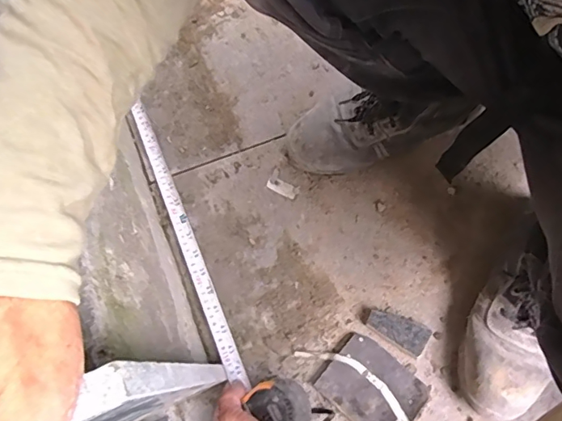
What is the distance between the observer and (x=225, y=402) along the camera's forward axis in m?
0.527

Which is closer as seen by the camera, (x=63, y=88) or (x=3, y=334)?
(x=3, y=334)

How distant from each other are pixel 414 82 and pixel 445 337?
321 mm

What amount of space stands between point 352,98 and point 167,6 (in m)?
0.411

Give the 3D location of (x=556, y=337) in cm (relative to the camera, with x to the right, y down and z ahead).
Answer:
(15.5, 7.1, 26.3)

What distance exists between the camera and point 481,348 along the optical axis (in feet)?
1.808

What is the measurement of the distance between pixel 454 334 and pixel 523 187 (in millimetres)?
234

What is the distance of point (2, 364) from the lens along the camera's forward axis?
184mm

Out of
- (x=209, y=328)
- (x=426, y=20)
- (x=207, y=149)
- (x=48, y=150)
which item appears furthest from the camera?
(x=207, y=149)

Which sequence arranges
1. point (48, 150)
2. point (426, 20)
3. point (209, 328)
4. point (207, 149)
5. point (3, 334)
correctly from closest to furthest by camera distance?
1. point (3, 334)
2. point (48, 150)
3. point (426, 20)
4. point (209, 328)
5. point (207, 149)

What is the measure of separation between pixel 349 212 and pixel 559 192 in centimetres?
35.0

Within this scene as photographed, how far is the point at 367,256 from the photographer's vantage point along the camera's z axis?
2.089 ft

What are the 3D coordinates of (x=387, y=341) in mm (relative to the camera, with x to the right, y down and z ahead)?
(136, 164, 606)

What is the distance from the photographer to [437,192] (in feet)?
2.177

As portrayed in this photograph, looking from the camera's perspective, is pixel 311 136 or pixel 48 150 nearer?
pixel 48 150

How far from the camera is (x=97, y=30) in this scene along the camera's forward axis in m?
0.226

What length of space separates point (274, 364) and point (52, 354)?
434mm

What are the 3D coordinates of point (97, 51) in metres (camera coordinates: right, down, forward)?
(-0.084, -0.074, 0.227)

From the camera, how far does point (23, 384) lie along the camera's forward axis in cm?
18.5

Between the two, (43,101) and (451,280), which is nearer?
(43,101)

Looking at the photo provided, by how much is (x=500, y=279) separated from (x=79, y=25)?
51.1 cm

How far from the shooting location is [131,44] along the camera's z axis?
24.6 centimetres

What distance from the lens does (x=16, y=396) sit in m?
0.183
